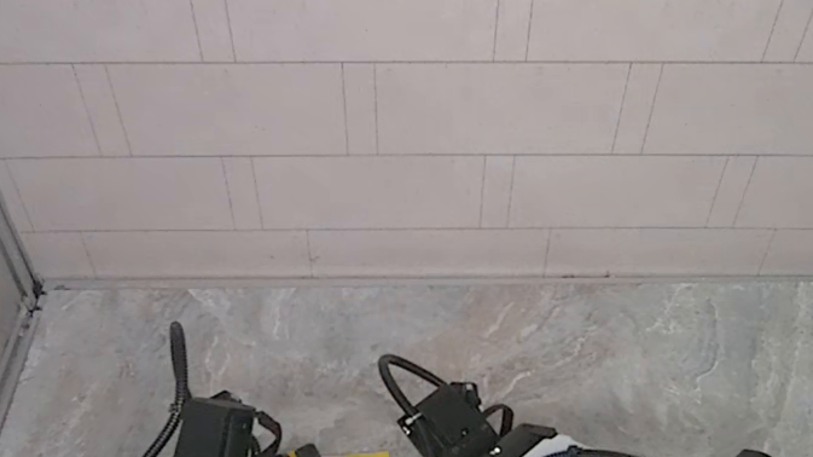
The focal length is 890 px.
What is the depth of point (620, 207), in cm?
118.1
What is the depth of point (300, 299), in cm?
121.4
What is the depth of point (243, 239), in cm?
121.1
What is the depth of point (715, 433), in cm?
107.4
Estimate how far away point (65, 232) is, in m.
1.186
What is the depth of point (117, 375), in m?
1.124
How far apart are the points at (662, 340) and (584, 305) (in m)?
0.116
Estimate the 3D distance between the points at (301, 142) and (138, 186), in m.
0.222
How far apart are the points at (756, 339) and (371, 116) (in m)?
0.579
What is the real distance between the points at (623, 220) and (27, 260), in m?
0.809
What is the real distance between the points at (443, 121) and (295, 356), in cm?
34.7
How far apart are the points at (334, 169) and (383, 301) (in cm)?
19.6
